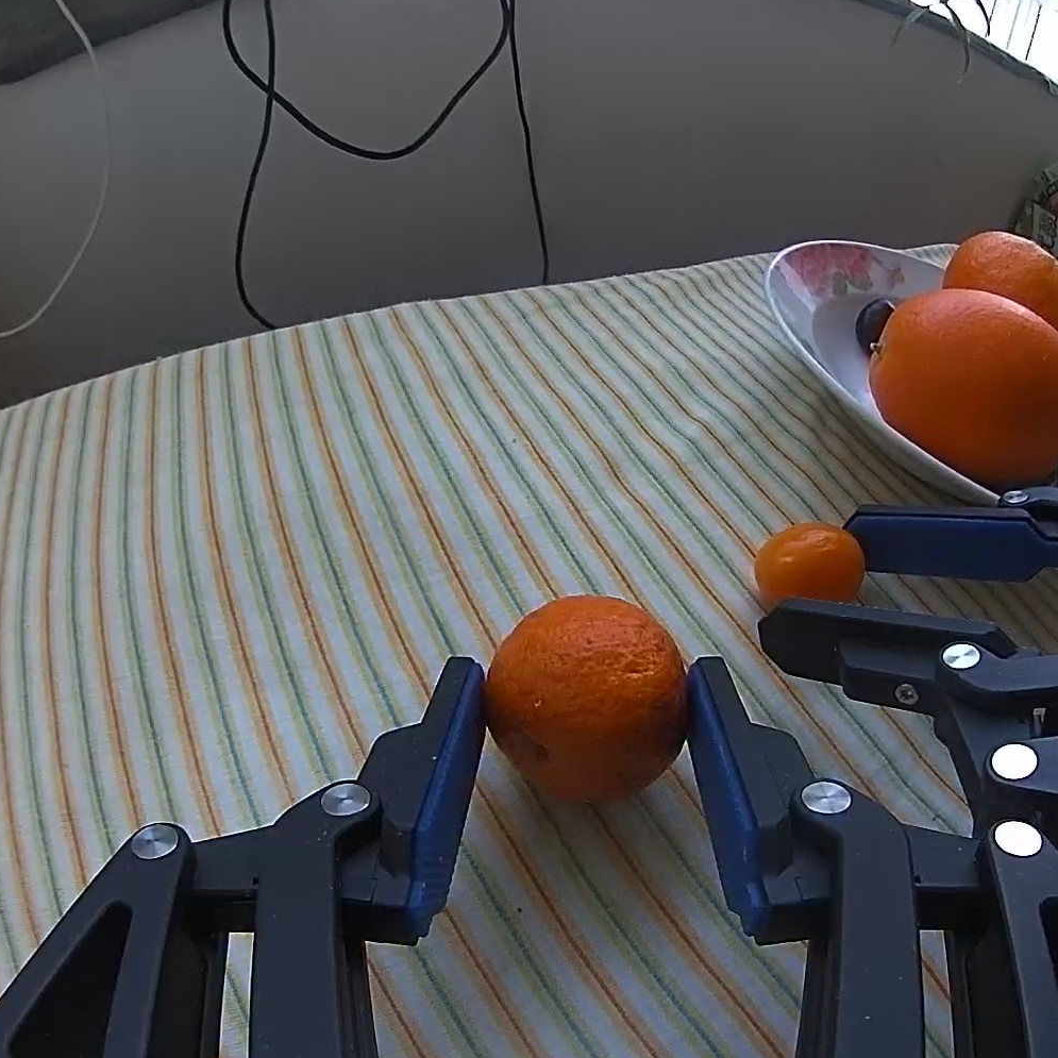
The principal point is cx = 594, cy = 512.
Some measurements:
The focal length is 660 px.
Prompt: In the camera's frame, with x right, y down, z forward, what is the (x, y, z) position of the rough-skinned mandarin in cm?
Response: [0.0, 3.1, 10.2]

